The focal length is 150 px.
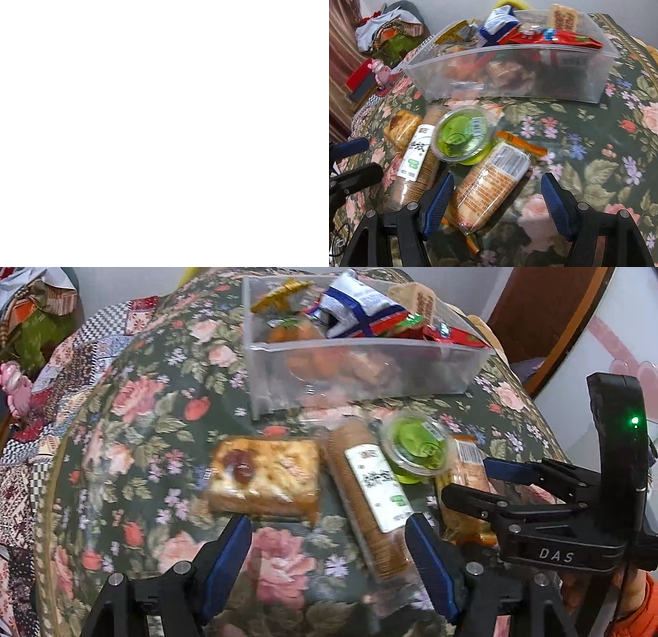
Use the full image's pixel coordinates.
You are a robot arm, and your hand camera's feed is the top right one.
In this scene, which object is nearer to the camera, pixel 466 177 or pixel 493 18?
pixel 466 177

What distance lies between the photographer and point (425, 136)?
5.52 inches

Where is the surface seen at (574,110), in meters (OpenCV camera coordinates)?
(0.088, -0.026, 0.151)

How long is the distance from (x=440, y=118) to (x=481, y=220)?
0.352 feet

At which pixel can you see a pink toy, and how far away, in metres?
[380, 70], 0.746 metres

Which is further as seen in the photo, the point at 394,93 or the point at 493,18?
the point at 394,93

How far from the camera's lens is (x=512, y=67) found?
0.145 metres

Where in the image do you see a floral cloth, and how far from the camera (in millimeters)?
(625, 147), 110 millimeters

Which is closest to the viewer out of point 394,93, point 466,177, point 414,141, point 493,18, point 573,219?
point 573,219

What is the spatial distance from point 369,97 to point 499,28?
0.982m

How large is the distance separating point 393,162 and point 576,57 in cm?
25.4

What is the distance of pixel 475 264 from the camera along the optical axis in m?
0.086

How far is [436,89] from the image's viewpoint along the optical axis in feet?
0.683

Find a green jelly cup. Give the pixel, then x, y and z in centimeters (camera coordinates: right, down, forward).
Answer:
(461, 135), at (-2.6, 0.2, 12.5)

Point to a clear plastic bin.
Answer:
[576, 79]

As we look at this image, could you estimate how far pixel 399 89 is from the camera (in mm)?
301

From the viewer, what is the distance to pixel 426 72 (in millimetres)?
175

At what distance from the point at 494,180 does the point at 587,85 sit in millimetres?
132

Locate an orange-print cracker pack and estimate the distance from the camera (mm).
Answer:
(489, 184), 106 mm

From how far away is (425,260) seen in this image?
41mm

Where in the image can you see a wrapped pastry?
(401, 126)

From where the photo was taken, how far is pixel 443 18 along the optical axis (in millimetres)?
1182

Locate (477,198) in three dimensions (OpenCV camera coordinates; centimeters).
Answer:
(-1.1, 4.6, 10.2)
